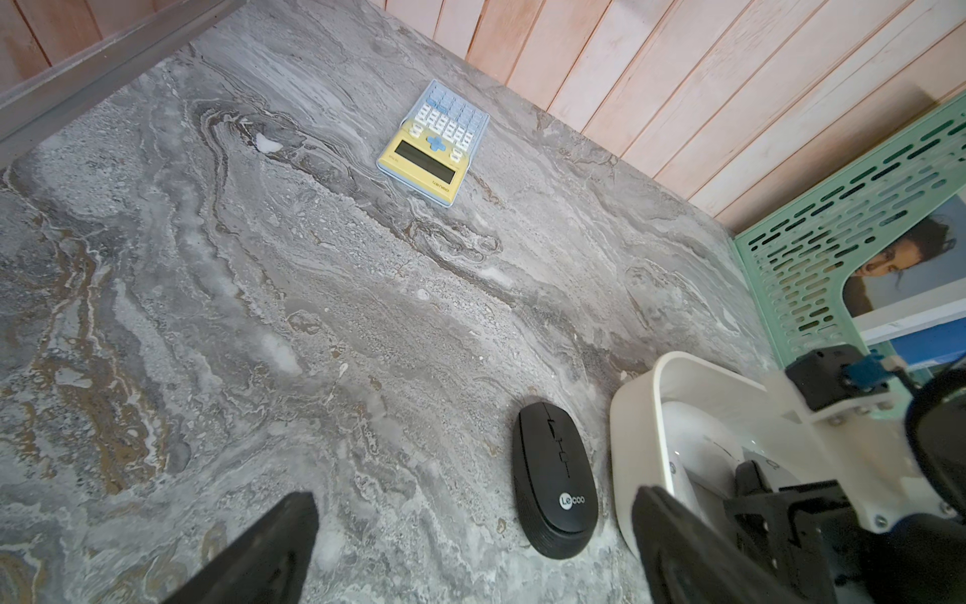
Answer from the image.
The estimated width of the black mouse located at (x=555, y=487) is 2 in.
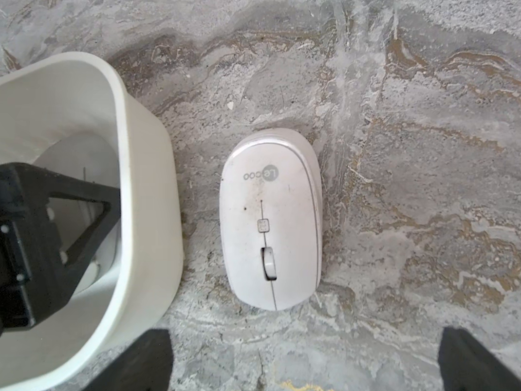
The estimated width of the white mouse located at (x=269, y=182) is 2 in.
